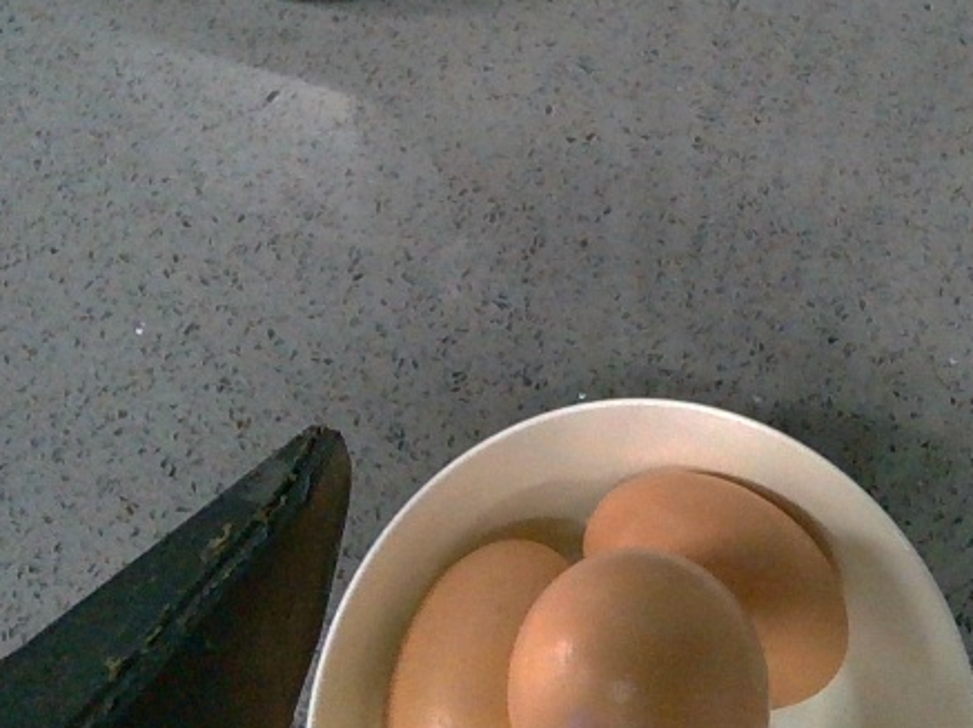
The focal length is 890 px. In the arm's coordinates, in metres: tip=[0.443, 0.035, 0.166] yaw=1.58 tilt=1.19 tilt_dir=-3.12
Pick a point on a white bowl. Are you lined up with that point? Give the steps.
White bowl: pixel (882, 555)
Where the gripper would land if it went straight down: (673, 571)
Gap right in the picture ~ 0.042 m
Gap up in the picture ~ 0.015 m
Picture right, in the arm's axes = (cos(yaw), sin(yaw)) = (cos(1.58), sin(1.58)) = (-0.009, 1.000)
Picture up, in the arm's axes = (-sin(yaw), cos(yaw)) = (-1.000, -0.009)
Move = gap right * picture right + gap up * picture up = 0.042 * (-0.009, 1.000) + 0.015 * (-1.000, -0.009) = (-0.015, 0.042) m
Goal = tip + move = (0.443, 0.035) + (-0.015, 0.042) = (0.428, 0.077) m
Length of the move = sqrt((-0.015)**2 + 0.042**2) = 0.045 m
Lined up (within 0.02 m)? 0.045 >= 0.02, so no
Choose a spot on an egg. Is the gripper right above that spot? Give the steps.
Egg: pixel (637, 669)
Where the gripper would land if it went straight down: (673, 571)
Gap right in the picture ~ -0.005 m
Gap up in the picture ~ -0.014 m
Picture right, in the arm's axes = (cos(yaw), sin(yaw)) = (cos(1.58), sin(1.58)) = (-0.009, 1.000)
Picture up, in the arm's axes = (-sin(yaw), cos(yaw)) = (-1.000, -0.009)
Move = gap right * picture right + gap up * picture up = -0.005 * (-0.009, 1.000) + (-0.014) * (-1.000, -0.009) = (0.014, -0.005) m
Goal = tip + move = (0.443, 0.035) + (0.014, -0.005) = (0.457, 0.030) m
Length of the move = sqrt(0.014**2 + (-0.005)**2) = 0.015 m
Lined up (within 0.02 m)? 0.015 < 0.02, so yes
